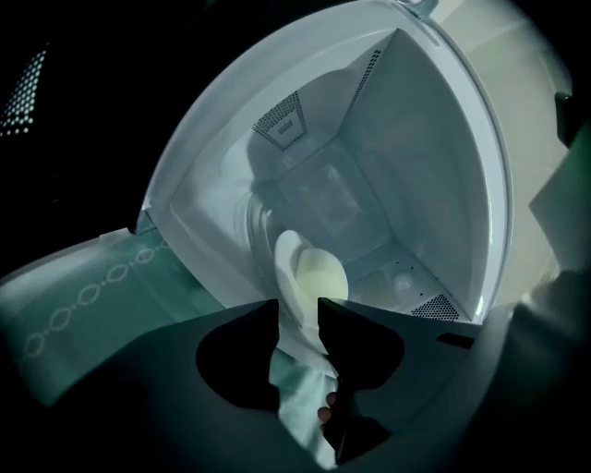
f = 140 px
The camera's distance to the point at (342, 108) comes out to 5 in.
Measured from the camera, the point at (206, 208) is 4 in away.
The point at (376, 228) sits 12 in from the camera.
From the lens, the point at (317, 112) is about 5 in away.
